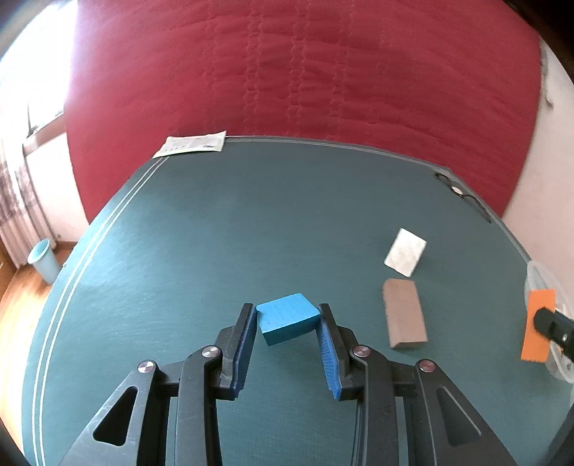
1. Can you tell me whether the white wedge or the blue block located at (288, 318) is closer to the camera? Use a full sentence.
Of the white wedge and the blue block located at (288, 318), the camera is closer to the blue block.
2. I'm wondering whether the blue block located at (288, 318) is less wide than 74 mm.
yes
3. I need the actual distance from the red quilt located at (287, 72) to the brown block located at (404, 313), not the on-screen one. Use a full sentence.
The actual distance between the red quilt and the brown block located at (404, 313) is close to 500 mm.
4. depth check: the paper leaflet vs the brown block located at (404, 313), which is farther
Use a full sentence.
Given the paper leaflet and the brown block located at (404, 313), the farther one from the lens is the paper leaflet.
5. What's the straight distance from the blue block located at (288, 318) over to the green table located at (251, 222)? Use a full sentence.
The estimated distance from the green table to the blue block located at (288, 318) is 143 mm.
